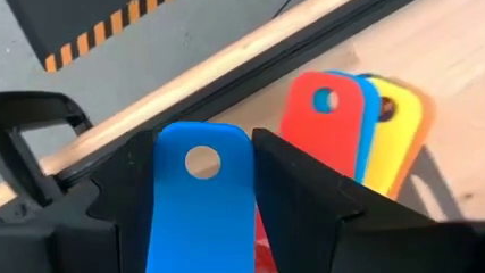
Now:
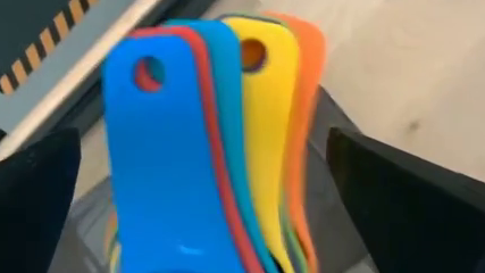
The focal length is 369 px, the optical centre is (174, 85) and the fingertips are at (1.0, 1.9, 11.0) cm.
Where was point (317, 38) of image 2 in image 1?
[433, 107]
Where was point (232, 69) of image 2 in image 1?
[373, 115]
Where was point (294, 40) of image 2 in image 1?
[419, 105]
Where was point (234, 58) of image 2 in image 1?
[375, 107]
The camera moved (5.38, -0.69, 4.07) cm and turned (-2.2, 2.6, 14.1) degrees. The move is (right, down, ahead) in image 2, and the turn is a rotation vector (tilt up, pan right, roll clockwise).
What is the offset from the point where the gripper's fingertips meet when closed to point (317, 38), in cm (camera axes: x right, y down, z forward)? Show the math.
In image 1: (433, 107)
Lens distortion: small
Without the rotation = (433, 107) rotated by (2.2, -2.6, -14.1) degrees = (405, 33)
Shift in x = 405 − 317 = 88 px
Pixels from centre = 405 − 174 = 231 px
Depth = (focal length × move right − pixels from centre × move ahead) ÷ shift = (369 × 5.38 − 231 × 4.07) ÷ 88 = (1985.22 − 940.17) ÷ 88 = 1045.05 ÷ 88 = 11.9 cm
Right of the camera = (x − centre x) × depth ÷ focal length = (317 − 174) × 11.9 ÷ 369 = 4.6 cm
Down from the camera = (y − centre y) × depth ÷ focal length = (38 − 85) × 11.9 ÷ 369 = -1.5 cm
From the fingertips = (right, down, depth) − fingertips = (4.6, -1.5, 11.9) − (1.0, 1.9, 11.0) = (3.6, -3.4, 0.9) cm
If I closed now, would that point be between the fingertips? no
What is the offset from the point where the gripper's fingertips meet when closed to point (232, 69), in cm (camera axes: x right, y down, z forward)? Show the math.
In image 1: (373, 115)
Lens distortion: small
Without the rotation = (373, 115) rotated by (2.2, -2.6, -14.1) degrees = (352, 54)
Shift in x = 352 − 232 = 120 px
Pixels from centre = 352 − 174 = 178 px
Depth = (focal length × move right − pixels from centre × move ahead) ÷ shift = (369 × 5.38 − 178 × 4.07) ÷ 120 = (1985.22 − 724.46) ÷ 120 = 1260.76 ÷ 120 = 10.5 cm
Right of the camera = (x − centre x) × depth ÷ focal length = (232 − 174) × 10.5 ÷ 369 = 1.7 cm
Down from the camera = (y − centre y) × depth ÷ focal length = (69 − 85) × 10.5 ÷ 369 = -0.5 cm
From the fingertips = (right, down, depth) − fingertips = (1.7, -0.5, 10.5) − (1.0, 1.9, 11.0) = (0.7, -2.4, -0.5) cm
If I closed now, would that point be between the fingertips? no
